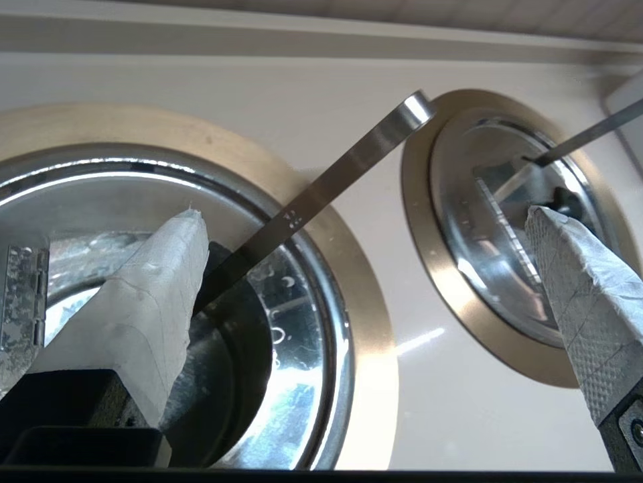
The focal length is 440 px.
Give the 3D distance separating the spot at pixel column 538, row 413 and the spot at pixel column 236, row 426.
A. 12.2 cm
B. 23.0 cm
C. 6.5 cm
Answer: B
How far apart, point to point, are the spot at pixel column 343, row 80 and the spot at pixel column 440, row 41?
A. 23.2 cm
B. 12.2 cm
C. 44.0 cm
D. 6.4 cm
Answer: B
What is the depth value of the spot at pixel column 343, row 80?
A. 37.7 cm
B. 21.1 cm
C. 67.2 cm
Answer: A
